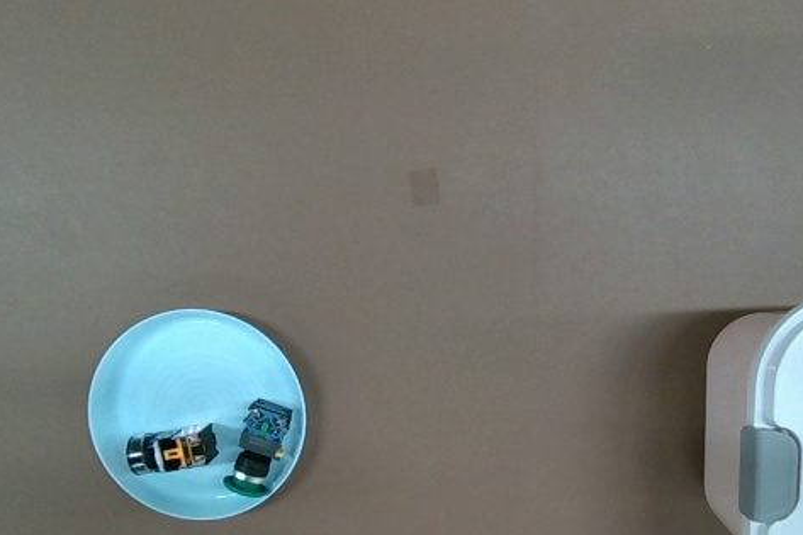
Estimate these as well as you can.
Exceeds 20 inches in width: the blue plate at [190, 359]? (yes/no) no
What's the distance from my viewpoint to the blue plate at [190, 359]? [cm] Roughly 56.6 centimetres from the viewpoint.
